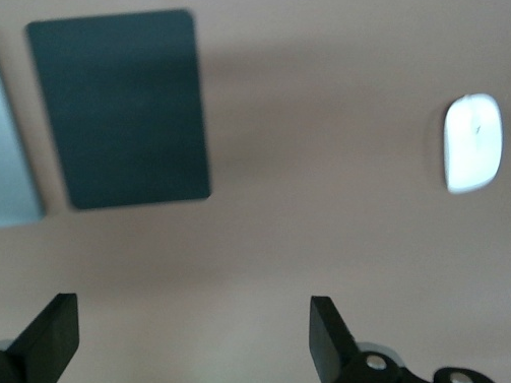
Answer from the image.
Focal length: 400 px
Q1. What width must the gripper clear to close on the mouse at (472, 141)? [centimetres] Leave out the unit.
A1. 6.8

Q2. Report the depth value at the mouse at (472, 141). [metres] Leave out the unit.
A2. 0.434

